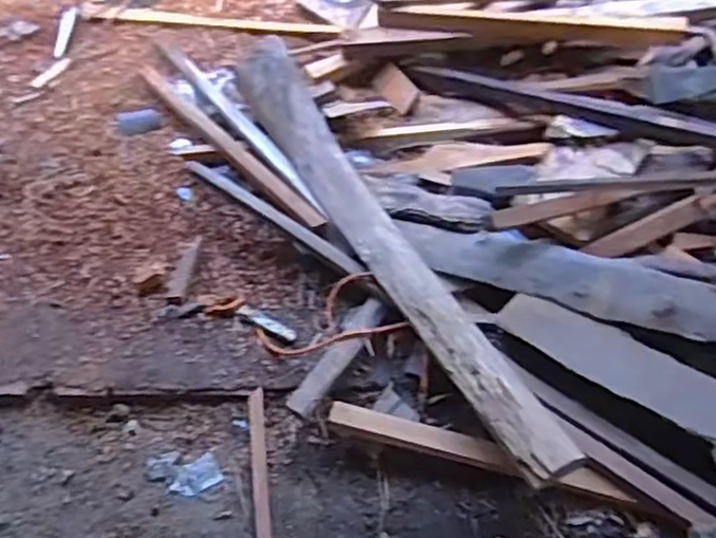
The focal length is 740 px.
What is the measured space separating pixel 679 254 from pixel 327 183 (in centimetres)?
86.7

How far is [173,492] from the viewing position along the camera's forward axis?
58.52 inches

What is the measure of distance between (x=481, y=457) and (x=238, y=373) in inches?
21.98

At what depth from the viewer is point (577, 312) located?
162.2 cm

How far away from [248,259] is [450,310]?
0.514 m

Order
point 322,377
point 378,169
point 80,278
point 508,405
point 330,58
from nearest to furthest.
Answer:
point 508,405 → point 322,377 → point 80,278 → point 378,169 → point 330,58

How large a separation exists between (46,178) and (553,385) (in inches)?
53.84

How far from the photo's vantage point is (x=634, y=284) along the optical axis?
163.8cm

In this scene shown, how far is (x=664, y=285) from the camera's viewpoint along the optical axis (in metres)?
1.632

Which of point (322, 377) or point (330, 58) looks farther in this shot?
point (330, 58)

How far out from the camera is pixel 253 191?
75.59 inches

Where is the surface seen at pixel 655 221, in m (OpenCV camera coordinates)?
(0.735, -0.113, 1.818)

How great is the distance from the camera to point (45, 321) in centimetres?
168.7

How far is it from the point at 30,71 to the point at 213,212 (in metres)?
0.767

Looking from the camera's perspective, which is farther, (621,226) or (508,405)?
(621,226)

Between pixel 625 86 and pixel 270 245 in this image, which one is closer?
pixel 270 245

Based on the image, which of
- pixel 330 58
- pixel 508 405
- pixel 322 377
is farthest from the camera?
pixel 330 58

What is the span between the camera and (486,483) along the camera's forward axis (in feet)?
4.815

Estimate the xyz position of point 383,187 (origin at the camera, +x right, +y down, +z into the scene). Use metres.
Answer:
(0.068, -0.195, 1.884)

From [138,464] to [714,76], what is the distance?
147.4 cm

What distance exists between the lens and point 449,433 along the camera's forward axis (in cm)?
150.3

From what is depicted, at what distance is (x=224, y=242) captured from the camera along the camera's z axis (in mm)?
1836

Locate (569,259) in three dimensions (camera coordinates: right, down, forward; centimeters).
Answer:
(48.6, -1.8, 168.7)
